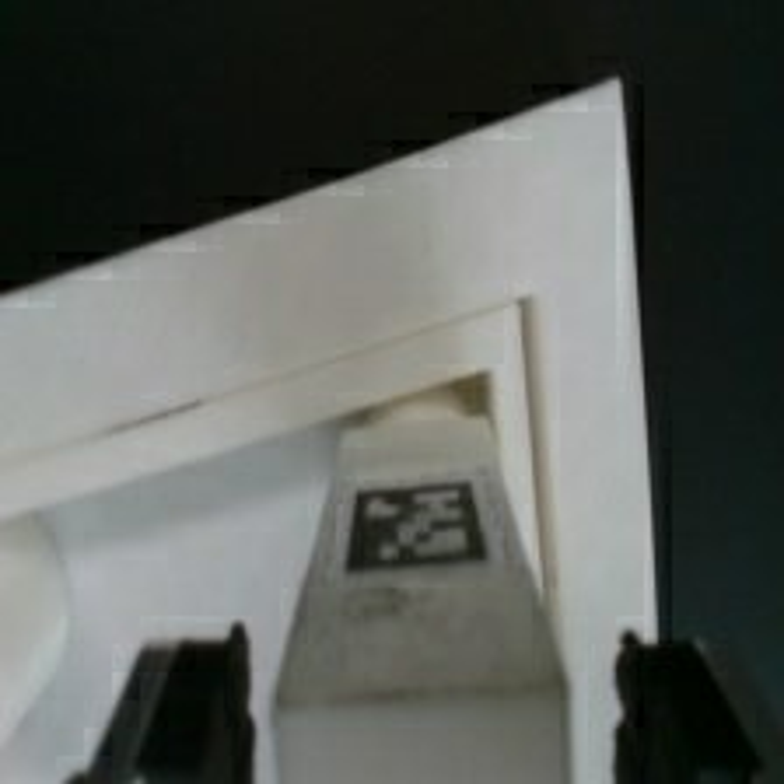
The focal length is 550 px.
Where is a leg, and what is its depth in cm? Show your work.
Pixel: (428, 544)
Edges: (299, 600), (540, 600)
Size in the image = 540 − 299 = 241 px
Real size ≈ 3.0 cm
Depth = focal length × real size / size in the image = 550 × 3.0 / 241 = 6.8 cm
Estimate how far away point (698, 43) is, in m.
0.132
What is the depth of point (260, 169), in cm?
13.9
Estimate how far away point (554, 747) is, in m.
0.061
